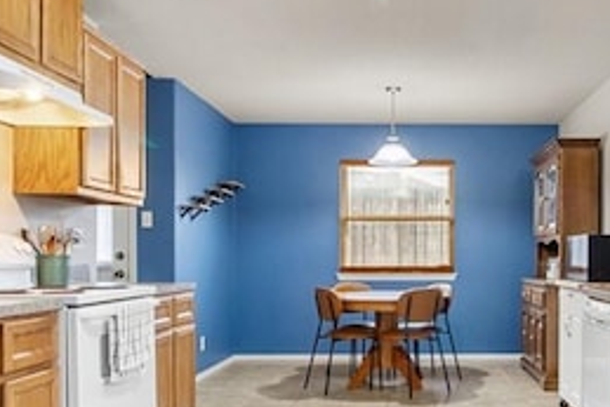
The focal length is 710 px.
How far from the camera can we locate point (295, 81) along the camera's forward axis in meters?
5.84

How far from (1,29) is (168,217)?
302 centimetres

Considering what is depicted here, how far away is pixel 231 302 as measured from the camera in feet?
24.1

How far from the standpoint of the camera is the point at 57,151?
145 inches

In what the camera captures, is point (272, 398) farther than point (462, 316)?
No

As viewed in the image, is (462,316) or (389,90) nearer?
(389,90)

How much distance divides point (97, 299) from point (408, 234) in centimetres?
478

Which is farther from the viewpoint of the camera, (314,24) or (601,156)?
(601,156)

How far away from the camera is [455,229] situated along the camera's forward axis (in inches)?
286

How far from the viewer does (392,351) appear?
5.62 metres

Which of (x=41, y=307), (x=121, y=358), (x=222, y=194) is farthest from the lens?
(x=222, y=194)

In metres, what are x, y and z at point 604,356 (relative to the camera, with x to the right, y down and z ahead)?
(1.40, 0.71, 3.11)

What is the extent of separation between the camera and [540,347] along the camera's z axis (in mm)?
5624

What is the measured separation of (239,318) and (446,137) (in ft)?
9.36

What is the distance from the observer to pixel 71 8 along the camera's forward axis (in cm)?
351

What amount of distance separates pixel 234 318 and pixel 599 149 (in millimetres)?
3928

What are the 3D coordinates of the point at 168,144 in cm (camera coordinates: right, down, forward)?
(-104, -44, 595)

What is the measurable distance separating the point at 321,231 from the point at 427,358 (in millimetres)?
1713

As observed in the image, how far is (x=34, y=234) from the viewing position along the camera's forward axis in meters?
3.75

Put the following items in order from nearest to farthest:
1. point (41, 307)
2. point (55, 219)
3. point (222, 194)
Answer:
point (41, 307)
point (55, 219)
point (222, 194)

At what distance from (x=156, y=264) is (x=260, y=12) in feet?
7.95

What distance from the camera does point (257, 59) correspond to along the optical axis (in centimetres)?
528

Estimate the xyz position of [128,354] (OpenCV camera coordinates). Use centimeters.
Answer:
(-73, 65, 312)
